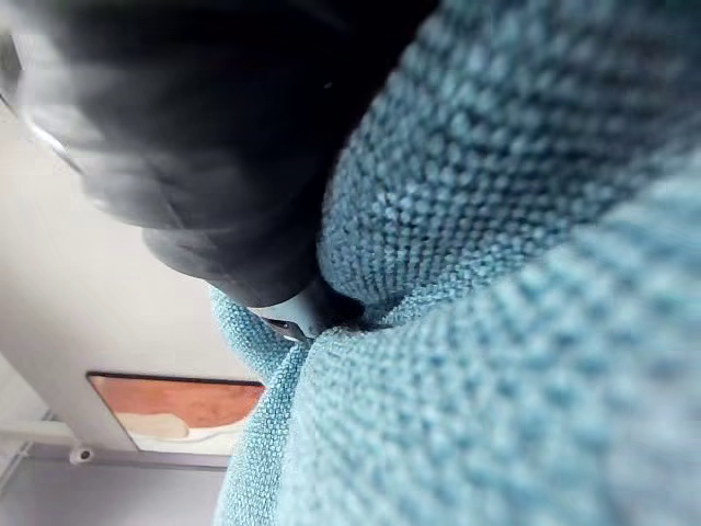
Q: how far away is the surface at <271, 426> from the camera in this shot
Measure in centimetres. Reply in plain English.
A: The depth is 9.3 cm.
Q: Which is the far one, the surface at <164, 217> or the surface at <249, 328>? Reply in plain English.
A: My answer is the surface at <249, 328>.
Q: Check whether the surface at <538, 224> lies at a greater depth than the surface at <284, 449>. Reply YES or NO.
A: NO
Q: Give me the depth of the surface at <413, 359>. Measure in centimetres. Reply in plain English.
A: About 6.3 cm from the camera.
